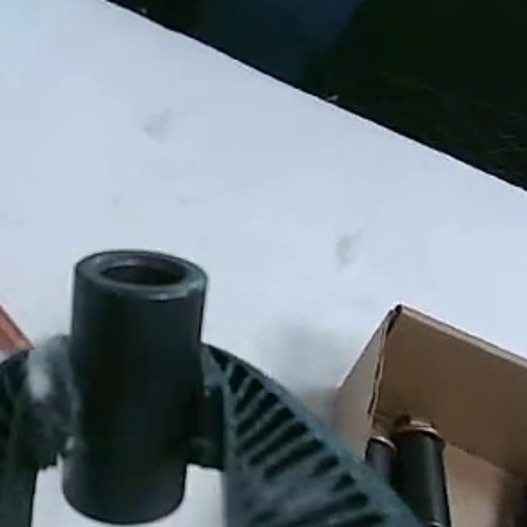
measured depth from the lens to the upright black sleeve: 116 millimeters
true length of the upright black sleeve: 42 millimeters
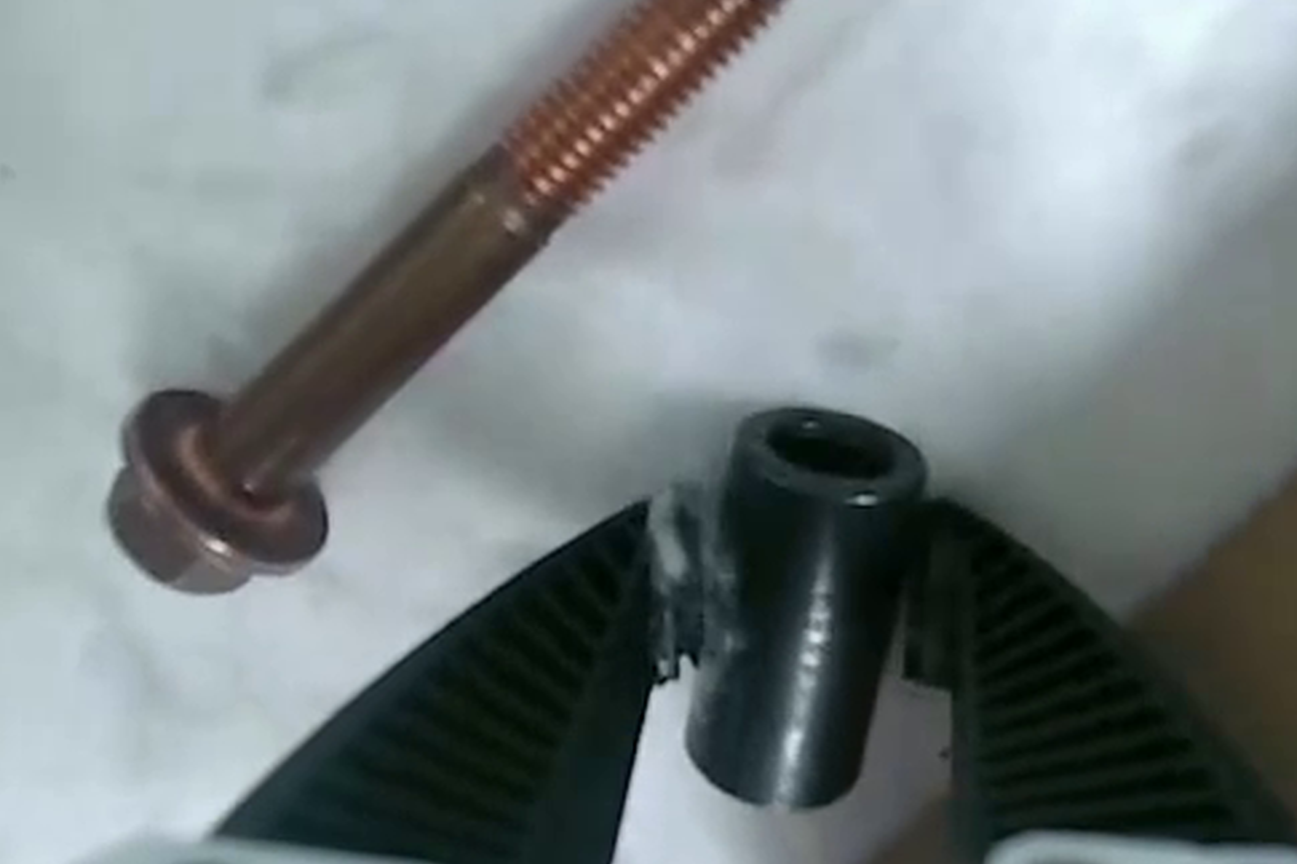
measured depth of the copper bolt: 99 millimeters
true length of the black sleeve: 36 millimeters
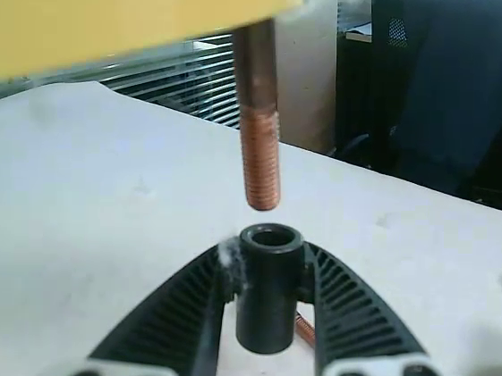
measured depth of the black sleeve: 116 millimeters
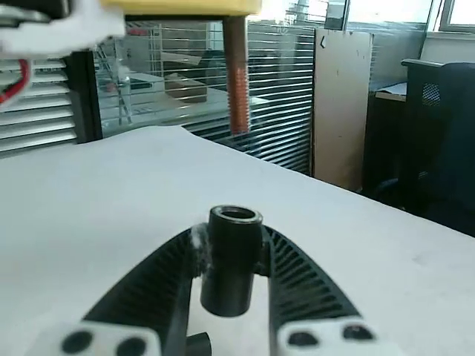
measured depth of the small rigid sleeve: 121 millimeters
